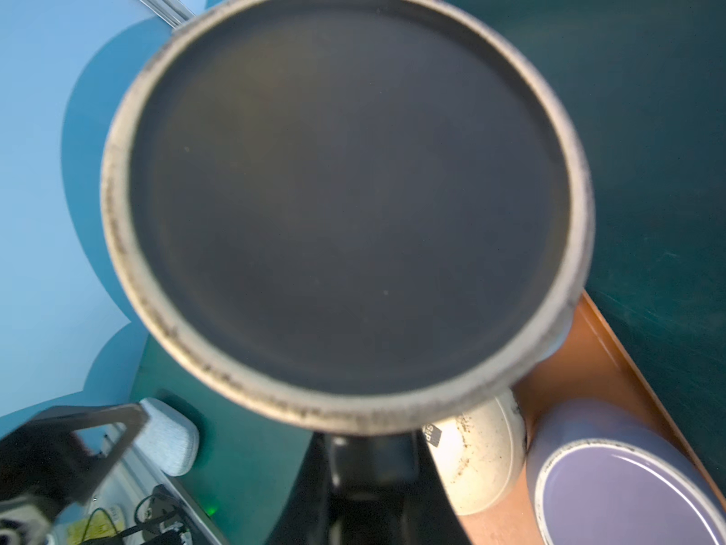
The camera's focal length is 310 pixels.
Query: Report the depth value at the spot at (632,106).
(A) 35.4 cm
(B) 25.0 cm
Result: B
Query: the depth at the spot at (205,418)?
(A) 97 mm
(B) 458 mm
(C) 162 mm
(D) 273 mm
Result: B
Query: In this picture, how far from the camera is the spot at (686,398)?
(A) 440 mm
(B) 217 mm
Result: B
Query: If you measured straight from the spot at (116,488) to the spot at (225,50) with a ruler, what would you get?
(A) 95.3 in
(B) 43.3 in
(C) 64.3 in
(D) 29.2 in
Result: D
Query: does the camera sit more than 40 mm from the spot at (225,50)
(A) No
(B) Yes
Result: B
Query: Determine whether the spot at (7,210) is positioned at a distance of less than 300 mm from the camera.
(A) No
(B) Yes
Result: A
